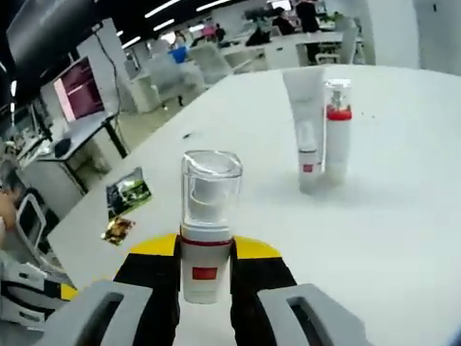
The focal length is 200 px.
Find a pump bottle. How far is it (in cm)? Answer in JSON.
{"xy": [208, 225], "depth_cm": 8.9}
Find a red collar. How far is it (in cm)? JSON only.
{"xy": [339, 114], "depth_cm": 22.1}
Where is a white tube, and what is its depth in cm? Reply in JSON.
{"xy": [303, 139], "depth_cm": 25.4}
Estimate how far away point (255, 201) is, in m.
0.318
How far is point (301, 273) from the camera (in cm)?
18.7
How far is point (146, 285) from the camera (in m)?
0.058
